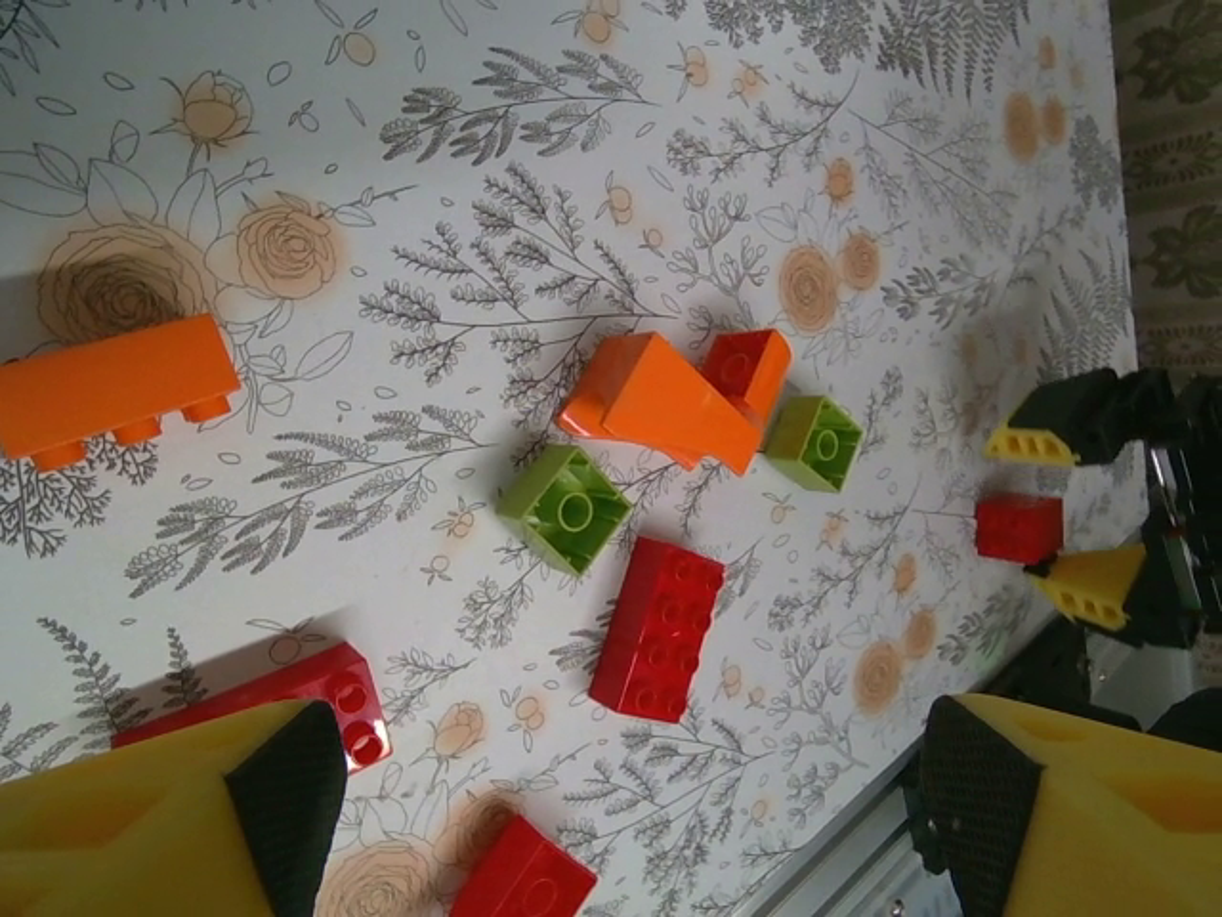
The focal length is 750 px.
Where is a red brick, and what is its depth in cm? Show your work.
Position in the image: (659, 623)
Endpoints: (632, 715), (682, 549)
Size in the image = √((682 - 632)² + (715 - 549)²) = 173 px
Physical size ≈ 6.3 cm
Distance from the camera = focal length × physical size / size in the image = 750 × 6.3 / 173 = 27.3 cm
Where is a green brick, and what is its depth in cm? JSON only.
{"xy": [568, 507], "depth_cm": 24.9}
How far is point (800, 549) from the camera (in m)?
0.34
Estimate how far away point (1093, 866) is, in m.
0.06
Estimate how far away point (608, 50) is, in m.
0.27
